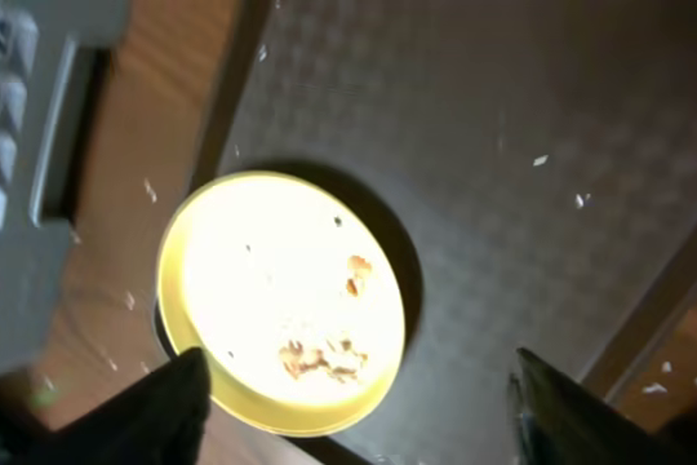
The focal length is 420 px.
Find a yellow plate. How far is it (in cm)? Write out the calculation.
Location: (261, 215)
Edges: (197, 193), (367, 414)
Size in the image = sqrt((367 - 197)^2 + (414 - 193)^2) = 279 px
True size: about 18.9 cm
Distance from the camera = focal length * true size / size in the image = 420 * 18.9 / 279 = 28.5 cm
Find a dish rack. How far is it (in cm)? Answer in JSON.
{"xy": [26, 44], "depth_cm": 25.8}
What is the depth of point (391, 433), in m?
0.297
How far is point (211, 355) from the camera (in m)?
0.326
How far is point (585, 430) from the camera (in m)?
0.063
